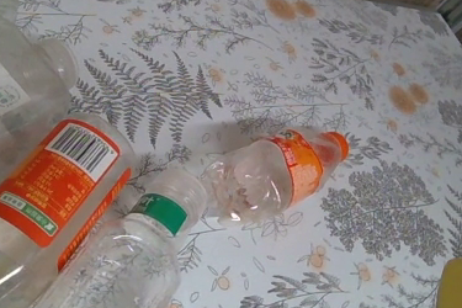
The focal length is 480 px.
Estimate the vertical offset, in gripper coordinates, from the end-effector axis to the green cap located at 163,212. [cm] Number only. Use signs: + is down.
11.7
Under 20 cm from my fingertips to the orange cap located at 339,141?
no
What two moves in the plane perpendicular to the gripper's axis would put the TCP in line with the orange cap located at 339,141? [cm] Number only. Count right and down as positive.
(12.9, 14.0)
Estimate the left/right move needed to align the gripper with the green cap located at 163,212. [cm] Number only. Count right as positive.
-1.9
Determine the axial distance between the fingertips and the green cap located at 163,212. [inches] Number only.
6.7
